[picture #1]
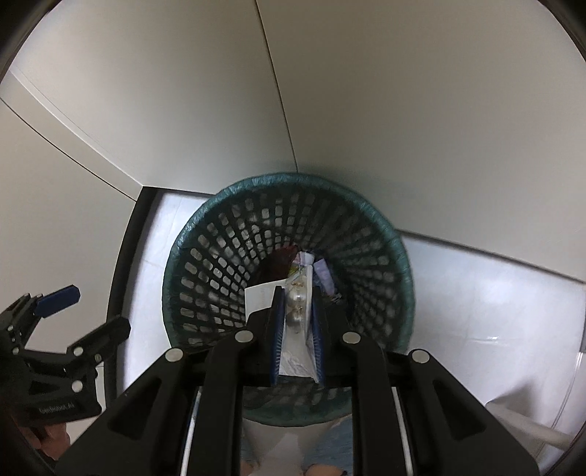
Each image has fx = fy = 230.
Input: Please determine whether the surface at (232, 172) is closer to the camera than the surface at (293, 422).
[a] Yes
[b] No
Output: [b]
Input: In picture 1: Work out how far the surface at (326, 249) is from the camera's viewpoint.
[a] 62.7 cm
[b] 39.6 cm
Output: [b]
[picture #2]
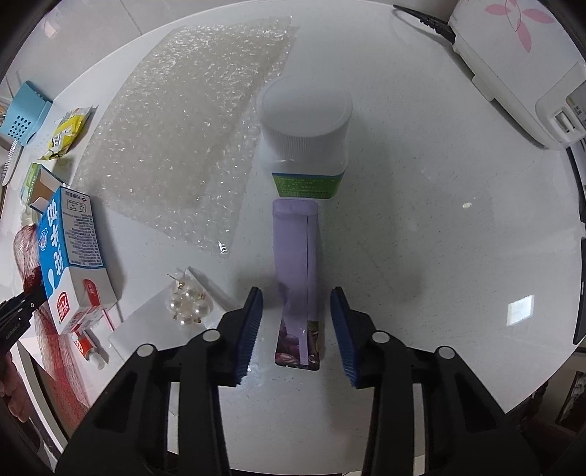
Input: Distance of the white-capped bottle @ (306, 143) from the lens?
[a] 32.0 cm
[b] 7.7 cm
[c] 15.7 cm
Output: [b]
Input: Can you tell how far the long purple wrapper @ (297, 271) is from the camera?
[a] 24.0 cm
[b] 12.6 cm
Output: [b]
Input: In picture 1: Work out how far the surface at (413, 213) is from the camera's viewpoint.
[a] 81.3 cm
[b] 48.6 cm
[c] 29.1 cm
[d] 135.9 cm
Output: [c]
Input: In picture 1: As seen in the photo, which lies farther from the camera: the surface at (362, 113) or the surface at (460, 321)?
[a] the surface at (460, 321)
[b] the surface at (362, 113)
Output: [a]
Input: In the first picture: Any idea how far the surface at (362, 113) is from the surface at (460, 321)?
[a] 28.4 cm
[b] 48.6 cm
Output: [b]
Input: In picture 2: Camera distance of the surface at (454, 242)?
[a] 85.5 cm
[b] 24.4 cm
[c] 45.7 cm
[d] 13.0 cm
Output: [d]
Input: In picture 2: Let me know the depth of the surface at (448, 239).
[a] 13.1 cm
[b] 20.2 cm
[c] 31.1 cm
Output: [a]
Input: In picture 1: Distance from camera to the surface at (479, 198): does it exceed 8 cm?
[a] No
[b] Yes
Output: [b]
